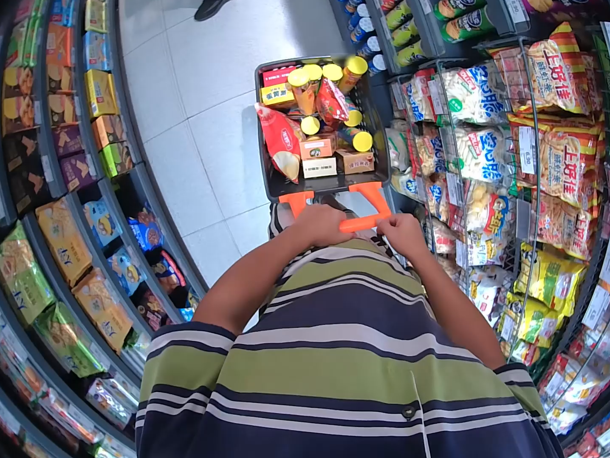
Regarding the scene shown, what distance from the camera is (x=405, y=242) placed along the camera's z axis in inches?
19.44

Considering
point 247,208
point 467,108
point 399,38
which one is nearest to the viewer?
point 467,108

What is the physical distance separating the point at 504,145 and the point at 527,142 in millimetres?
229

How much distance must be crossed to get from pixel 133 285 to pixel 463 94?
4.559ft

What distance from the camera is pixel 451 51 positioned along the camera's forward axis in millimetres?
516

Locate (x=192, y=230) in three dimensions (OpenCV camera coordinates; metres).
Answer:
(-0.666, 0.002, 1.445)

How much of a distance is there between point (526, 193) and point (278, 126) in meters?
0.752

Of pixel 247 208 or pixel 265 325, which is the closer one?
pixel 265 325

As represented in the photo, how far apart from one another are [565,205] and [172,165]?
1.666 meters

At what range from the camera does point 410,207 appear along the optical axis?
135.7 centimetres

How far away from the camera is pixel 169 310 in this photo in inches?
45.30

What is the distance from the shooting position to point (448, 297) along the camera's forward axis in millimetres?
395

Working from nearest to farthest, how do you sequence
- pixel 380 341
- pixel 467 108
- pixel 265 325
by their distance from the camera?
pixel 380 341
pixel 265 325
pixel 467 108

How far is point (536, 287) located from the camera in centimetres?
48.4

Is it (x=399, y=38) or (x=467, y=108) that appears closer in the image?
(x=467, y=108)

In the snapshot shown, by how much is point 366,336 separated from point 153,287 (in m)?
1.185

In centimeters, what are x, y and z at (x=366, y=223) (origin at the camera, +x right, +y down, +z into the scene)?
(13.7, -1.3, 57.5)

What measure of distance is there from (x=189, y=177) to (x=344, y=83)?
0.966m

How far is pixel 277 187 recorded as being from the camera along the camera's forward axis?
31.93 inches

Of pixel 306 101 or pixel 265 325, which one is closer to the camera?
pixel 265 325

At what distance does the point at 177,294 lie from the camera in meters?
1.406

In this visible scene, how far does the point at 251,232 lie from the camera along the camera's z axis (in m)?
1.520

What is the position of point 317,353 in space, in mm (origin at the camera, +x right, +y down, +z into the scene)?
(9, 121, 235)
